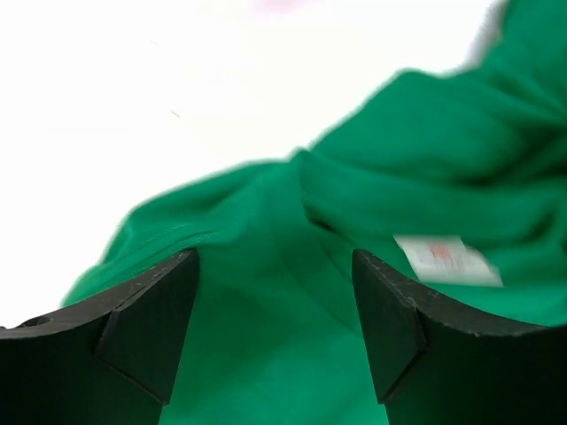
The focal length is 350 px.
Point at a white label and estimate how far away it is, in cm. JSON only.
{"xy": [441, 260], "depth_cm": 15.3}
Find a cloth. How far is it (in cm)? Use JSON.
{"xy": [459, 154], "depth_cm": 14.7}
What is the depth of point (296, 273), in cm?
16.1
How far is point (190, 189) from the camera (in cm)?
16.3
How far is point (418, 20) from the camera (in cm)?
17.0
